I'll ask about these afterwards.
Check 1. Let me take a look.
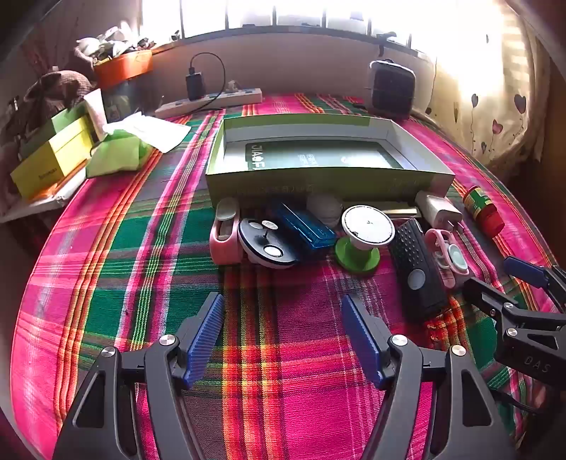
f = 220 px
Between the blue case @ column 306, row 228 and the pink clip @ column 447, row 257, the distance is 4.1 in.
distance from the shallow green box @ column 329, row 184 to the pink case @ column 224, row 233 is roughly 3.4 in
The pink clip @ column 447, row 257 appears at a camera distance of 4.8 in.
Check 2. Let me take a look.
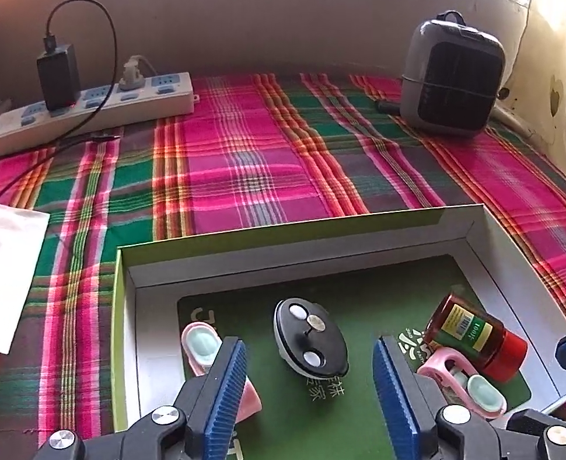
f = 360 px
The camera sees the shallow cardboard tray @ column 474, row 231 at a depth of 9.5 in.
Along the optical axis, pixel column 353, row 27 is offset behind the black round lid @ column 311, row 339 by 12.5 in.
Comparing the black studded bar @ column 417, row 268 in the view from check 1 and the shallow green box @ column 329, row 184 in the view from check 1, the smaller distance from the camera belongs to the black studded bar.
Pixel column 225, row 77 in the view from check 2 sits 18.2 in from the camera.
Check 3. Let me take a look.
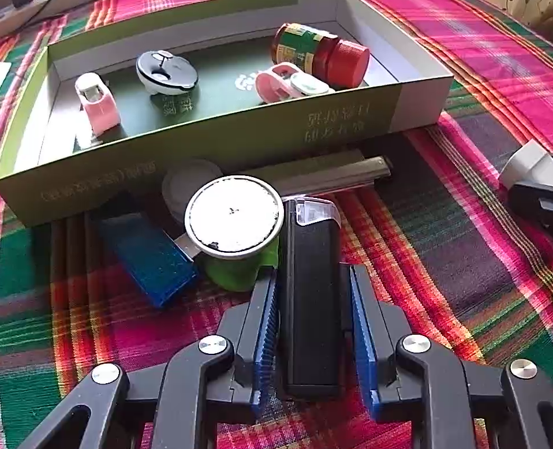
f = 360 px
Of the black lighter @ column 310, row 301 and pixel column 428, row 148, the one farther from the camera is pixel column 428, row 148.
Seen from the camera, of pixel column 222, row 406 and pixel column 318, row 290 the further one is pixel column 318, row 290.
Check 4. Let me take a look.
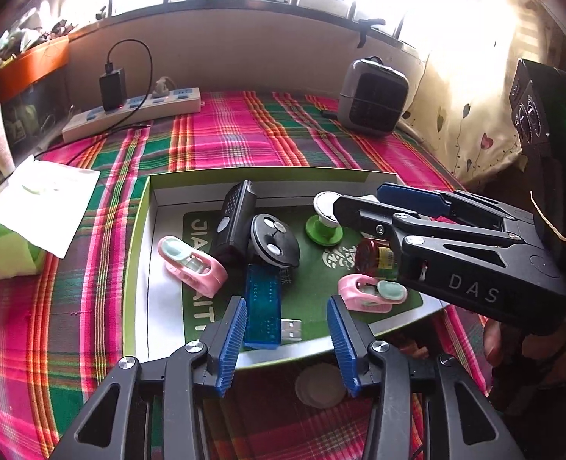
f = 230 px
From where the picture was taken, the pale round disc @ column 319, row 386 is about 4.2 in away.
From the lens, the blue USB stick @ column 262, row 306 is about 5.3 in away.
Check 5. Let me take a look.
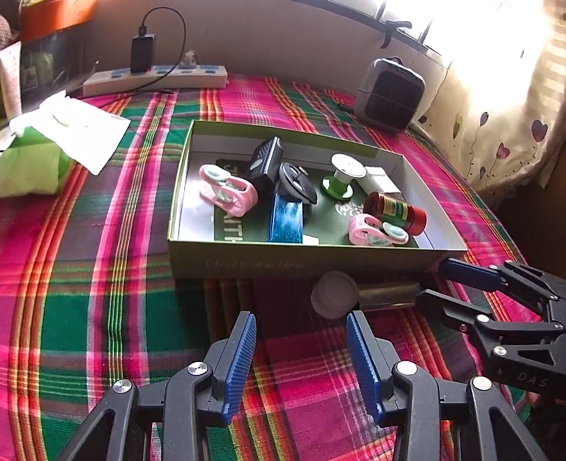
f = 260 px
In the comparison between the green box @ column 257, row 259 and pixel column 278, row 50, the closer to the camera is the green box @ column 257, row 259.
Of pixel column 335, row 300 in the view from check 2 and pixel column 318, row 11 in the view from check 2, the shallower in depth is pixel column 335, row 300 in the view from check 2.
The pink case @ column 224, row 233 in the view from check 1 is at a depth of 5.5 in.
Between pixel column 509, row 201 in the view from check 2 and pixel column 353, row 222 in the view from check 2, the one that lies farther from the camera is pixel column 509, row 201 in the view from check 2.
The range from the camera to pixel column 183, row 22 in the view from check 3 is 9.0 in.
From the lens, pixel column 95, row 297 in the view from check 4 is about 5.0 in away.
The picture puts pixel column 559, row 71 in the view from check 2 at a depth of 17.5 in.
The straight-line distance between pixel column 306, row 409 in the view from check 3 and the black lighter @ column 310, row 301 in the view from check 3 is 1.7 in.
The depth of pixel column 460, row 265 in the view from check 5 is 6.9 in.
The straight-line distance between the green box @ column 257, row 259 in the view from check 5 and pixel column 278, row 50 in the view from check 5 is 21.8 in.
